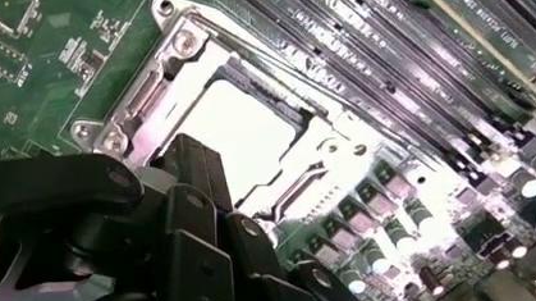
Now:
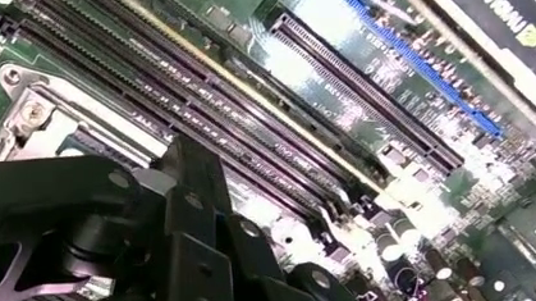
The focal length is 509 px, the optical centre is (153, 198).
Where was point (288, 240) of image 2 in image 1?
[421, 179]
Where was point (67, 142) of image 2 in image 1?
[217, 75]
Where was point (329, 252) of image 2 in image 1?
[475, 184]
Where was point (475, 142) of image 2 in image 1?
out of view
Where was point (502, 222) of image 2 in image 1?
out of view
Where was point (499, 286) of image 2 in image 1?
out of view
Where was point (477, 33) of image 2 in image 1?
out of view
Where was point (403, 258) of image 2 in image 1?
out of view
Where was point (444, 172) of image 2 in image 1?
out of view
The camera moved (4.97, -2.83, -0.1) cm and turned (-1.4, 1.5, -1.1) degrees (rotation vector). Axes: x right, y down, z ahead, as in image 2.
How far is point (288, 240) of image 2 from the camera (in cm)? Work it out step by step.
Match in image 1: (421, 179)
Lens distortion: small
Without the rotation = (421, 179) rotated by (1.4, -1.5, 1.1) degrees = (405, 172)
Disparity in x = 405 - 288 = 117 px
Pixels from centre = 405 - 153 = 252 px
Depth = (focal length × move right - pixels from centre × move ahead) / disparity = (509 × 4.97 - 252 × (-0.1)) / 117 = (2529.73 - (-25.2)) / 117 = 2554.93 / 117 = 21.8 cm
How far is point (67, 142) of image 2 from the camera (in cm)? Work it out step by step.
Match in image 1: (217, 75)
Lens distortion: small
Without the rotation = (217, 75) rotated by (1.4, -1.5, 1.1) degrees = (206, 63)
Disparity in x = 206 - 67 = 139 px
Pixels from centre = 206 - 153 = 53 px
Depth = (focal length × move right - pixels from centre × move ahead) / disparity = (509 × 4.97 - 53 × (-0.1)) / 139 = (2529.73 - (-5.3)) / 139 = 2535.03 / 139 = 18.2 cm
